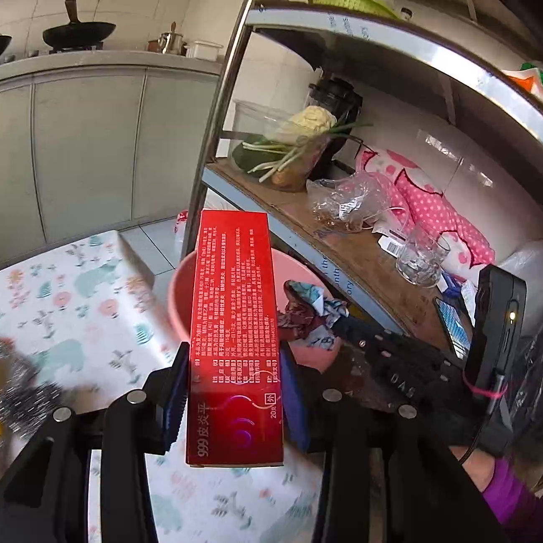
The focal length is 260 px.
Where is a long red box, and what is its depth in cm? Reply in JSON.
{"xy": [233, 427], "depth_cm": 9.3}
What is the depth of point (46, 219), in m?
0.743
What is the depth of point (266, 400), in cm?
9.9
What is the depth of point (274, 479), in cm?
16.9
